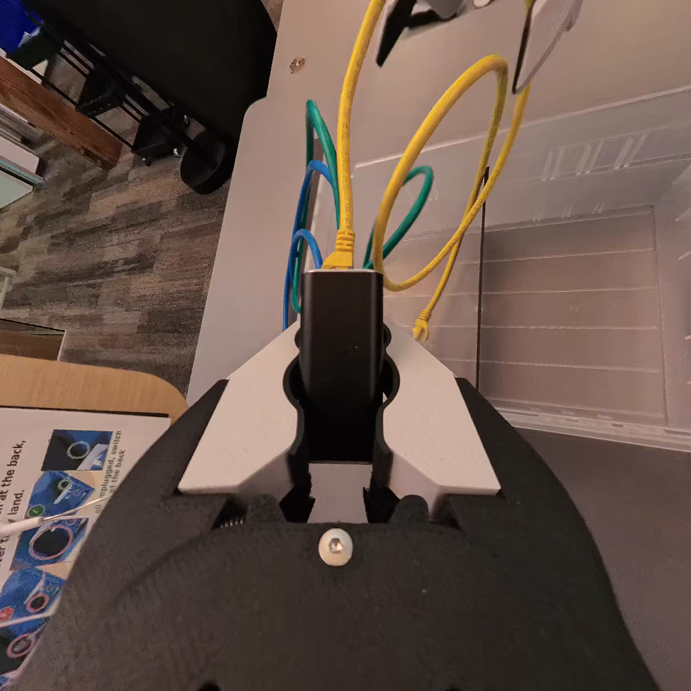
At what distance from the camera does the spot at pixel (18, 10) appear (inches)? 47.8 inches.
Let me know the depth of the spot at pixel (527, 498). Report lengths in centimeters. 6.1 centimeters.
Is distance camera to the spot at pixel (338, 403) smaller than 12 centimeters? Yes.
